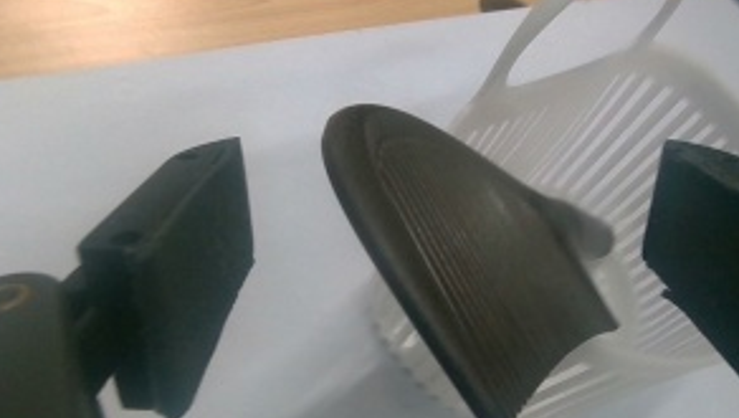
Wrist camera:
Measured from the camera, the basket at pixel (639, 138) is 0.221 metres away.
Between pixel (659, 16) and pixel (613, 363), the one lying at greater depth is pixel (659, 16).
Pixel (649, 188) appears at a camera distance of 0.225 metres.
The camera depth at pixel (345, 135) is 0.075 metres.
Between pixel (659, 16) and the basket at pixel (639, 138), the distance is 0.056 metres.
The straight-line distance between pixel (413, 143) and pixel (649, 188) is 0.178 metres.
As the crow flies, pixel (345, 135) to pixel (613, 363) is 0.089 metres.
The distance of pixel (360, 214) from pixel (636, 1) is about 0.446 metres.
